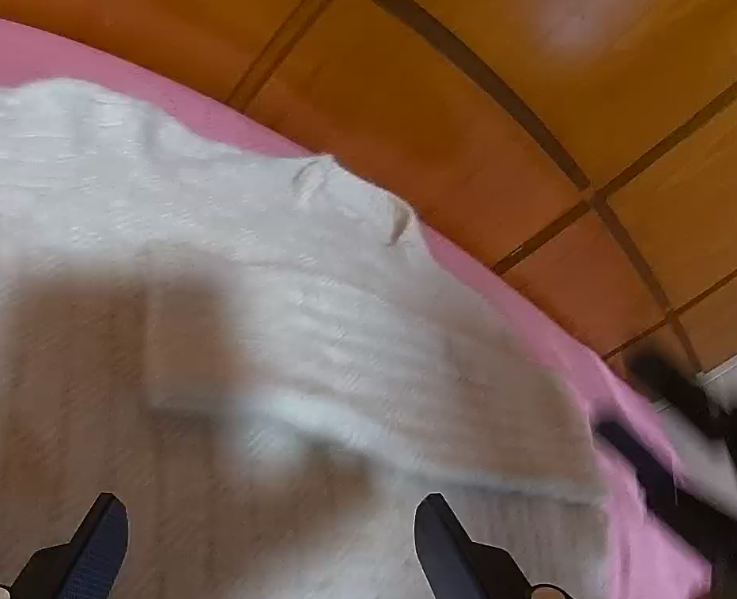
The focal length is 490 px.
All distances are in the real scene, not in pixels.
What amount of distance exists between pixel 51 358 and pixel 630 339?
2.786 ft

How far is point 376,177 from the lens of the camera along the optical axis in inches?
19.41

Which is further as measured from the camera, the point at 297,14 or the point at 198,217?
the point at 297,14

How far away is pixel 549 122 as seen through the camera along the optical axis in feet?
1.475

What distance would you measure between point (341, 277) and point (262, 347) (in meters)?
0.094

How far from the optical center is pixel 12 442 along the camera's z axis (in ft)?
0.375

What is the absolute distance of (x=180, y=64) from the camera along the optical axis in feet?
1.212

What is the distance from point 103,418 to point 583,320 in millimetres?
717

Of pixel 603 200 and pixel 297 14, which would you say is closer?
pixel 297 14

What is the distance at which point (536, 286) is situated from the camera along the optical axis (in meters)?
0.649

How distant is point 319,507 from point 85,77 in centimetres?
29.2

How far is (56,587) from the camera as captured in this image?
0.059 meters

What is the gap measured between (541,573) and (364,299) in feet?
0.692

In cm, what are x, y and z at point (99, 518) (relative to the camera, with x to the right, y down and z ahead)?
(-5.5, 4.5, 8.3)

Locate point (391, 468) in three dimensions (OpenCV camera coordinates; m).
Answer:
(0.013, 0.082, 0.230)

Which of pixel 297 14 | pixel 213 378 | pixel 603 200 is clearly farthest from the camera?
pixel 603 200

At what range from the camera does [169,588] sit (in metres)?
0.123

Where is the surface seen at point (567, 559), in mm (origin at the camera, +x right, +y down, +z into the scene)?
(151, 173, 291)

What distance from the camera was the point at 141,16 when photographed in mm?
327

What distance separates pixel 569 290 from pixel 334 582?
588mm

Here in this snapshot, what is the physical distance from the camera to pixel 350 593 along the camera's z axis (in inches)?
6.70

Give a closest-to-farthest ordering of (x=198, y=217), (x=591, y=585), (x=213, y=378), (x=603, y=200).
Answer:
(x=213, y=378) → (x=198, y=217) → (x=591, y=585) → (x=603, y=200)

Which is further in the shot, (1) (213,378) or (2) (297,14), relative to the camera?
(2) (297,14)
